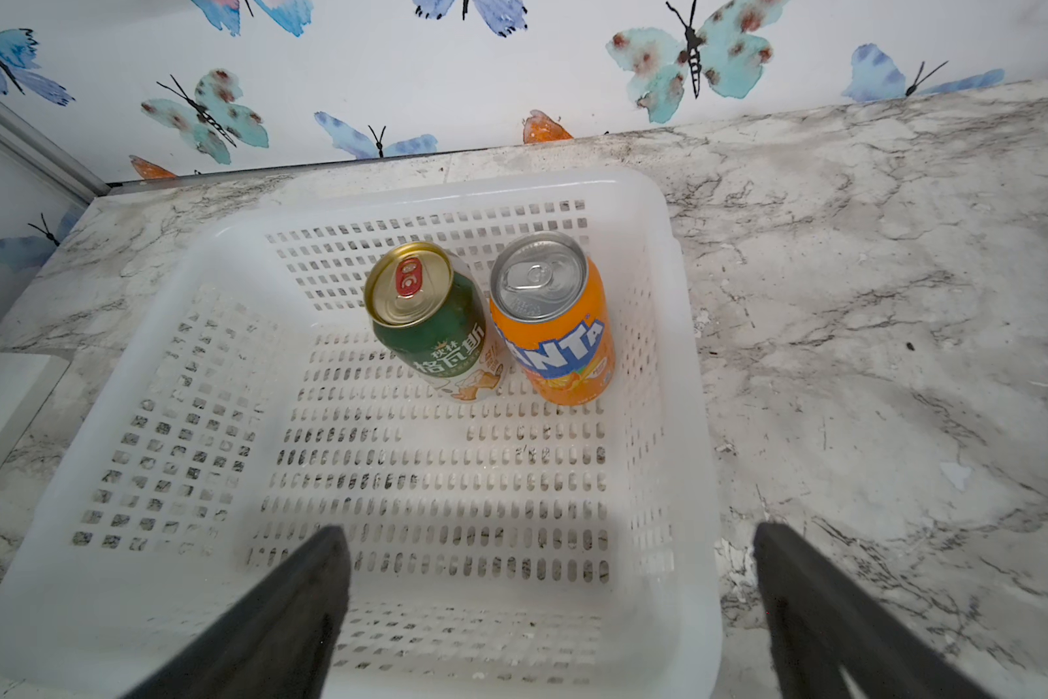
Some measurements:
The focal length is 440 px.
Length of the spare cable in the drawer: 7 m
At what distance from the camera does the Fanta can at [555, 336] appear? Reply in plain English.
Maybe 22.5 cm.
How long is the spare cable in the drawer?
The spare cable in the drawer is 7 m long.
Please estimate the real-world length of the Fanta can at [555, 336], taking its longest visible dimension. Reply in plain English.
About 10.8 cm, I think.
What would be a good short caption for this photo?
Two drink cans in a white basket
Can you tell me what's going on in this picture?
Two drink cans, one green with a gold top and one orange Fanta, stand in a white perforated plastic basket on a marble-patterned surface, with butterfly decorations on the wall behind.
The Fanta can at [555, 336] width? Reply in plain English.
Somewhere near 5.8 cm.
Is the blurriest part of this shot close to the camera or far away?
Close to the camera
